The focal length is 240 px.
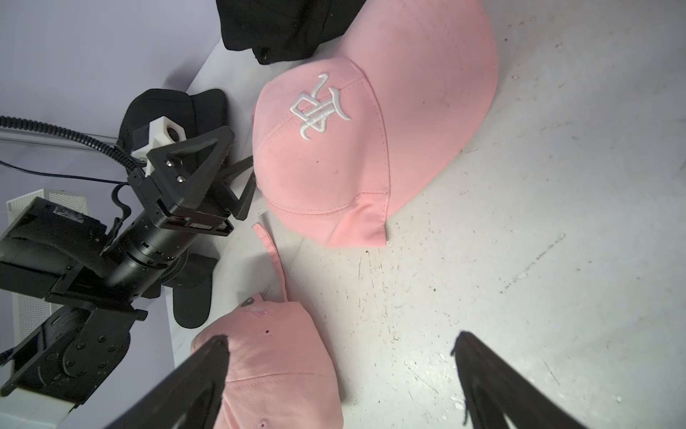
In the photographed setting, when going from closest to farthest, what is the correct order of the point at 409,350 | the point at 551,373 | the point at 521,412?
the point at 521,412, the point at 551,373, the point at 409,350

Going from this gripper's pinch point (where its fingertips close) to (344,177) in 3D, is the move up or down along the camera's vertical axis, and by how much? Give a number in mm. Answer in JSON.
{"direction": "up", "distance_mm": 74}

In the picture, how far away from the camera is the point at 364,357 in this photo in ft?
0.833

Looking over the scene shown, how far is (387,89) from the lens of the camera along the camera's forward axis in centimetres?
16.8

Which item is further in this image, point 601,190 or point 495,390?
point 601,190

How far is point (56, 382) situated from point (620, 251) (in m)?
0.447

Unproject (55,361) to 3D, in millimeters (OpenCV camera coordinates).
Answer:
(-253, 126, 214)

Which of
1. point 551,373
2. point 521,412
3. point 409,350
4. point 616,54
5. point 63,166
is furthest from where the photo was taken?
point 63,166

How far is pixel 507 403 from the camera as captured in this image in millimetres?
67

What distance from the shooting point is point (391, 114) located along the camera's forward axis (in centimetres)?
17.2

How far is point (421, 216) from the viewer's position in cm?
21.3

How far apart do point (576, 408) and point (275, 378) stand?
22.3 cm

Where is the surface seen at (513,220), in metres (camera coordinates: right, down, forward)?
(0.126, 0.007, 0.173)

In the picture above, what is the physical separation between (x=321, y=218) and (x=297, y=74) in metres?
0.104

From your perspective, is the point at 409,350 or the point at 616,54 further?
the point at 409,350

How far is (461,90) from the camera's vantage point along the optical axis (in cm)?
16.5

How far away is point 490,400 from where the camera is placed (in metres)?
0.076

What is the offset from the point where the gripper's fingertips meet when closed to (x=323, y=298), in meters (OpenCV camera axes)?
(-0.019, 0.048, 0.194)

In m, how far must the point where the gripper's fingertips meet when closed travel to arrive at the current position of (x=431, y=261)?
0.140

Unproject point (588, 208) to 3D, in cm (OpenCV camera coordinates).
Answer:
(15.6, -0.1, 15.0)

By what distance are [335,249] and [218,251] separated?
28.0 cm

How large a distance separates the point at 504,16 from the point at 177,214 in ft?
1.013

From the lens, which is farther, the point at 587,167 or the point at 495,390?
the point at 587,167

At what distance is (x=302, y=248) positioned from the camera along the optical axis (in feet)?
1.012

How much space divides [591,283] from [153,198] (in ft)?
1.134

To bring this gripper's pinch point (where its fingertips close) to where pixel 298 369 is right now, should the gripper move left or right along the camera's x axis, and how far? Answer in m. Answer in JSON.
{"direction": "left", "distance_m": 0.039}

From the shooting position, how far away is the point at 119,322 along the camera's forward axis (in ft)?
0.792
